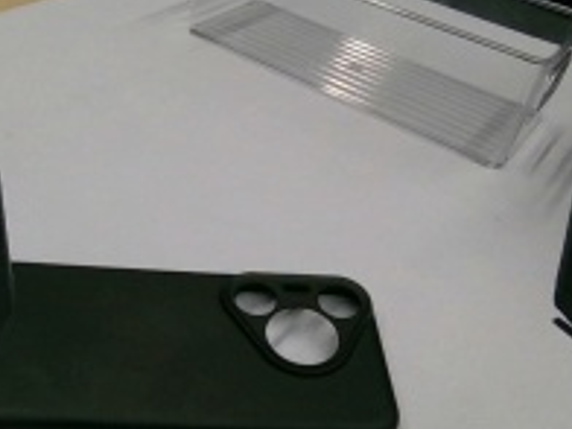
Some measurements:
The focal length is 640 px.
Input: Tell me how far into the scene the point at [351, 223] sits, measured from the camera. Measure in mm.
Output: 332 mm
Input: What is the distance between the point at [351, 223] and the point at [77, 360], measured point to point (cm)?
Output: 15.9 cm
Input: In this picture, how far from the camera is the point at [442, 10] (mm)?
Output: 458 mm
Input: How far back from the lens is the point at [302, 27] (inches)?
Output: 16.7 in
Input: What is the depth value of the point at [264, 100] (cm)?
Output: 41.8 cm
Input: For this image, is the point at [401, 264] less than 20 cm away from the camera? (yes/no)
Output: no
